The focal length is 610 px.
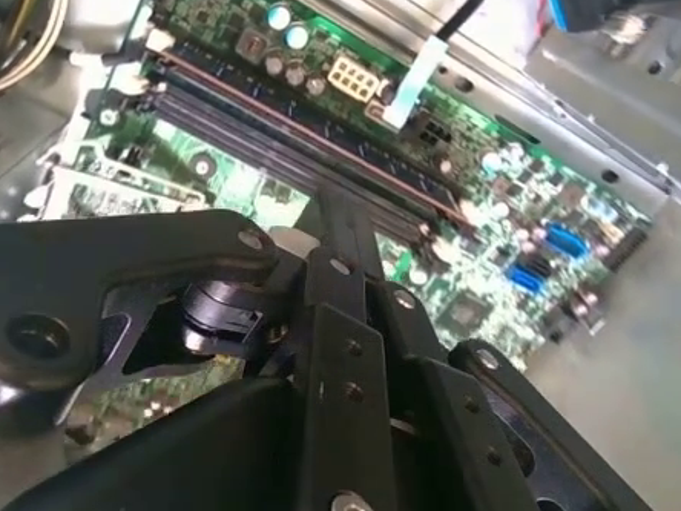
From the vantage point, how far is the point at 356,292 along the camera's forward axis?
117 mm

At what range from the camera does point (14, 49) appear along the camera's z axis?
0.754ft

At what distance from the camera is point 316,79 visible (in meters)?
0.236

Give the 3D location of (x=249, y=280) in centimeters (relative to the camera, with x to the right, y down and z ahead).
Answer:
(-1.7, 0.4, 11.1)

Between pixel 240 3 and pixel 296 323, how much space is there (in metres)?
0.170

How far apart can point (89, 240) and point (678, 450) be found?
23.2cm

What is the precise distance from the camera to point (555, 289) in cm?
30.5

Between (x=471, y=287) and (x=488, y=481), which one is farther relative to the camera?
(x=471, y=287)

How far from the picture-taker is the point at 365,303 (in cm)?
11.5

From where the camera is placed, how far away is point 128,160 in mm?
253

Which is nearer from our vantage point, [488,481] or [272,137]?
[488,481]

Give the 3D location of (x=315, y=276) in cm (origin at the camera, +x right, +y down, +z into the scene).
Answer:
(-0.5, 0.4, 11.5)

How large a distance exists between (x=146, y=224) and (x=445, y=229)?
0.621 ft

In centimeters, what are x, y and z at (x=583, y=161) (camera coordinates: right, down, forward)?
(11.2, -4.3, 28.2)

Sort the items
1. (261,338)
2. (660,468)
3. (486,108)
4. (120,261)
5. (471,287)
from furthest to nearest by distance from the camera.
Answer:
1. (471,287)
2. (486,108)
3. (660,468)
4. (261,338)
5. (120,261)

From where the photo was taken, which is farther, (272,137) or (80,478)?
(272,137)

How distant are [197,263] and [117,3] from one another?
184 millimetres

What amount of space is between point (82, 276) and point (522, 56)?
23.3cm

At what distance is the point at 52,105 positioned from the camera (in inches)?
10.03

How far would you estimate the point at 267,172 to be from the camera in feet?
0.858

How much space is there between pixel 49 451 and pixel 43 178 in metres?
0.199

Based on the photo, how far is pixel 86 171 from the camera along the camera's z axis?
24.1 cm

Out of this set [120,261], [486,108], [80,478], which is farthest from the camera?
[486,108]
